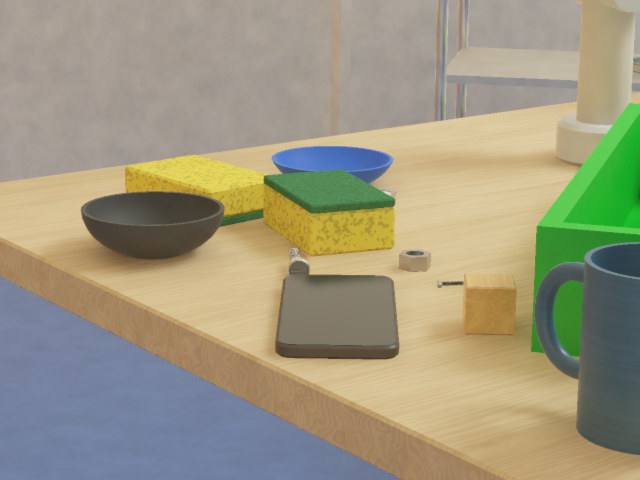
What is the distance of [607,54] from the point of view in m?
1.474

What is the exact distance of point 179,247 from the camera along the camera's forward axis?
1185 millimetres

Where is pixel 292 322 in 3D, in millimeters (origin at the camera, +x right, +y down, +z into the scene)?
(-16, 49, 1042)

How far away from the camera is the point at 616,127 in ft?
4.191

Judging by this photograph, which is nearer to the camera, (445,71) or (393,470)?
(393,470)

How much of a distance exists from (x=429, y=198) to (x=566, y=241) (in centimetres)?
38.6

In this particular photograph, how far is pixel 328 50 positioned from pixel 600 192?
3.110m

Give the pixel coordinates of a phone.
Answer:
(337, 317)

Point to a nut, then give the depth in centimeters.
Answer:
(414, 260), 117.6 centimeters

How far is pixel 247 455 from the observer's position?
297.5cm

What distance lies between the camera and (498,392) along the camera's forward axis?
95.4 cm

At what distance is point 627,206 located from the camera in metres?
1.308

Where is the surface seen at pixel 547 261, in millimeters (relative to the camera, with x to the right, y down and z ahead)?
(129, 12, 1005)

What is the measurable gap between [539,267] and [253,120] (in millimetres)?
3332

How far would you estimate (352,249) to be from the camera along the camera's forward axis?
1221 mm

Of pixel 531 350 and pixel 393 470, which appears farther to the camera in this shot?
pixel 531 350

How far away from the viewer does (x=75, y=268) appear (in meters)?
1.178

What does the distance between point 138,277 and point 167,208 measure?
0.362 ft

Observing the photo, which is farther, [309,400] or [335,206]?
[335,206]
